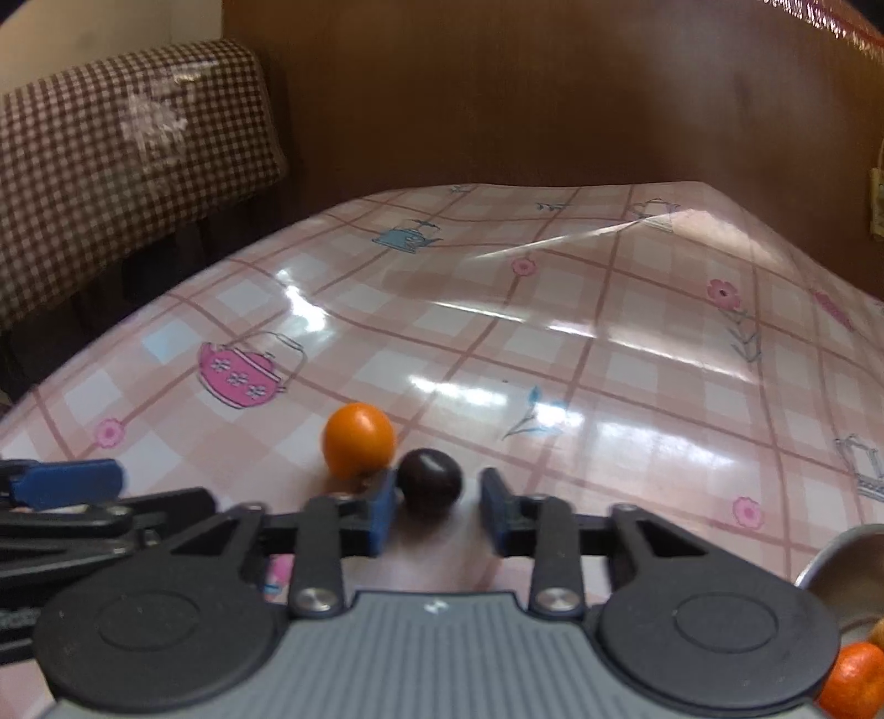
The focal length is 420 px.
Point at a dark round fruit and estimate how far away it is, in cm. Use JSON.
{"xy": [428, 475], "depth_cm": 12.8}
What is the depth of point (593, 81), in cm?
57.3
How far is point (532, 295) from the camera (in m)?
0.261
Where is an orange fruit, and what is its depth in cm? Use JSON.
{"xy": [357, 435], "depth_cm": 14.1}
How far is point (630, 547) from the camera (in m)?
0.070
